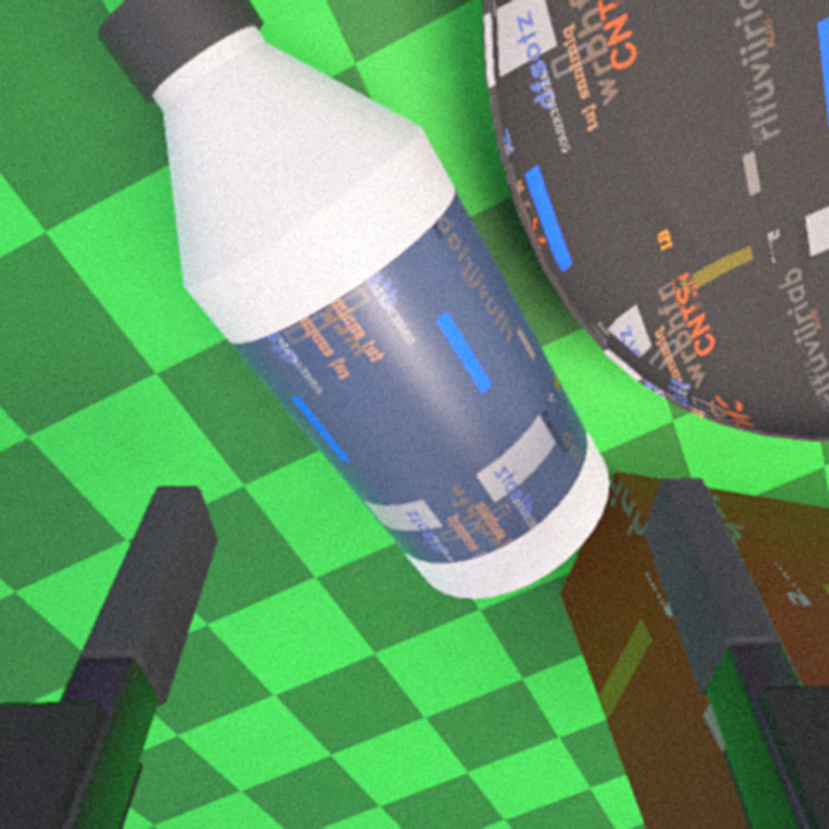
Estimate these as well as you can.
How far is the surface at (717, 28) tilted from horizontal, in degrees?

0 deg.

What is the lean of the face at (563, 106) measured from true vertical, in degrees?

69 deg.

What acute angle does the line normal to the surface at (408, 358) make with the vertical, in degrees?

12 deg.

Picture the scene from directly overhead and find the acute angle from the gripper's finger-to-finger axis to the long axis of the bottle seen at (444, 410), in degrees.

60 deg.

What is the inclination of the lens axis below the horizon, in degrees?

62 deg.

